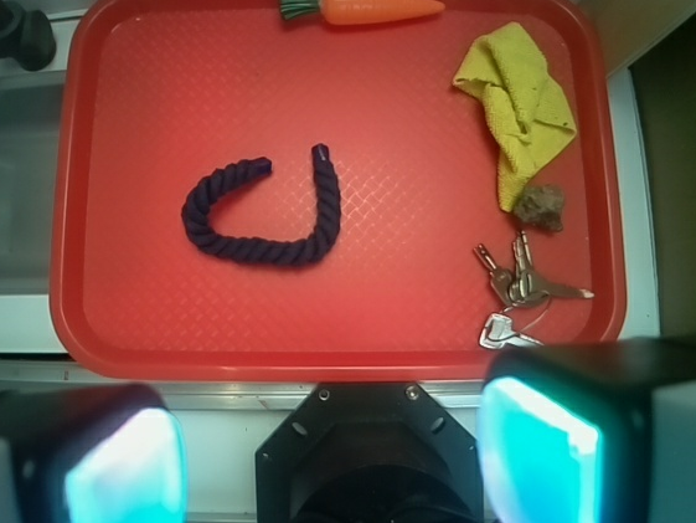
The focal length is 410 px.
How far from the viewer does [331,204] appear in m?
0.288

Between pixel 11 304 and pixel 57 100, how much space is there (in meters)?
0.159

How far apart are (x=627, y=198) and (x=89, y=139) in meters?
0.412

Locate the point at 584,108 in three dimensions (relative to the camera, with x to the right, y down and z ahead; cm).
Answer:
(18.1, -11.6, 30.6)

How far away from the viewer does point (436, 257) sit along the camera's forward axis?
11.67 inches

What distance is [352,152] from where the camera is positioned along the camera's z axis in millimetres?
300

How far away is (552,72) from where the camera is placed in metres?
0.312

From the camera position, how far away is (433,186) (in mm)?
301

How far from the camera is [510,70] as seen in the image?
28.4 centimetres

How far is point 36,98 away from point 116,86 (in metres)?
0.067

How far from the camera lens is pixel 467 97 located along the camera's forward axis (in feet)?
1.008

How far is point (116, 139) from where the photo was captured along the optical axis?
293mm

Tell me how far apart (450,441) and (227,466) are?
0.155m

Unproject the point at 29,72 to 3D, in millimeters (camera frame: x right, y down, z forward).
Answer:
(-252, -150, 295)

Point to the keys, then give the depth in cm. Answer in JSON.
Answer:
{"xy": [520, 286], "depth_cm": 29.1}
